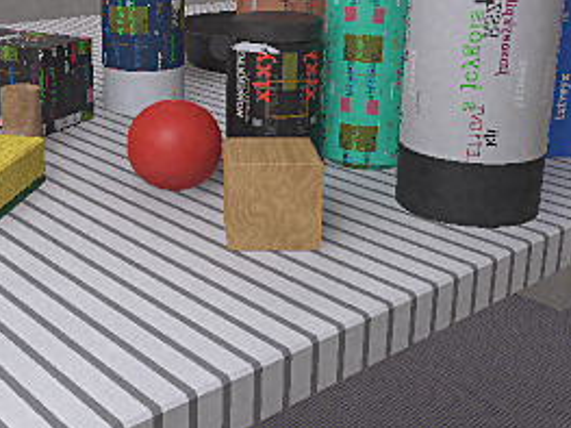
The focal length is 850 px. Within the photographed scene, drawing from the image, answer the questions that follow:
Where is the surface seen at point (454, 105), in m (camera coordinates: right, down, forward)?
(0.097, -0.064, 0.506)

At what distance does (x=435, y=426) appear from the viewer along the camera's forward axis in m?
1.945

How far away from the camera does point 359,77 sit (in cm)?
59.4

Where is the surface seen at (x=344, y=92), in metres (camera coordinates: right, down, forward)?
(0.041, -0.086, 0.603)

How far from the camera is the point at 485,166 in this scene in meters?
0.514

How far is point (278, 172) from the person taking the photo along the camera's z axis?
0.463m

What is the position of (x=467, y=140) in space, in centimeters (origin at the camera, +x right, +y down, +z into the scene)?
(10.5, -4.4, 51.0)

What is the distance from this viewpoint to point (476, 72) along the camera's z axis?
19.50 inches

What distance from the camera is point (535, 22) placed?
48.8 cm

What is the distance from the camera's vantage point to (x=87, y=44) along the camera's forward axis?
2.311ft

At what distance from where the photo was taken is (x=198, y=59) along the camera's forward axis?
93.9 cm

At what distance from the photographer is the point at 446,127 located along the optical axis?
512 mm
